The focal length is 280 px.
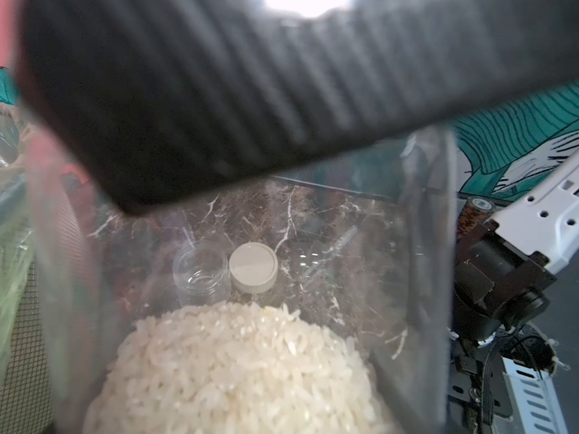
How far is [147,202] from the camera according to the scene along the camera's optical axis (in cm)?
2.6

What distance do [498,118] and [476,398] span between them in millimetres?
438

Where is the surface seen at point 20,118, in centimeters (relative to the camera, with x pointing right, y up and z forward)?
(-18.3, 6.3, 16.4)

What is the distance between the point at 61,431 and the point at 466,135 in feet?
2.205

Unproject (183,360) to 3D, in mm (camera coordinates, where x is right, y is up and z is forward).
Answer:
(-24, -30, 61)

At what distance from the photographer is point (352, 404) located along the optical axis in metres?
0.067

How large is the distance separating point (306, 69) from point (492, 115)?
0.654m

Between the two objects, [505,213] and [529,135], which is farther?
[529,135]

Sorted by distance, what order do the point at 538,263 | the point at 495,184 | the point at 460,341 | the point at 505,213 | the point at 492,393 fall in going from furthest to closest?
1. the point at 495,184
2. the point at 460,341
3. the point at 492,393
4. the point at 505,213
5. the point at 538,263

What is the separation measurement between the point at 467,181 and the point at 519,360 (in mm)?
340

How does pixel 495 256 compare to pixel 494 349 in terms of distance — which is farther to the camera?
pixel 494 349

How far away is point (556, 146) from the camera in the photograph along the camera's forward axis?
568 millimetres

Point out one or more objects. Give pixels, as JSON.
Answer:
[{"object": "moldy rice", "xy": [238, 380]}]

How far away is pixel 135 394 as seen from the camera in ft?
0.190

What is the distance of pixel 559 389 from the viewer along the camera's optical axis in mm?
379

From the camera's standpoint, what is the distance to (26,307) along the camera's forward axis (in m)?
0.171

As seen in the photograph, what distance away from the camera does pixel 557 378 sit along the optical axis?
0.389 meters

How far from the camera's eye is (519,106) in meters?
0.537
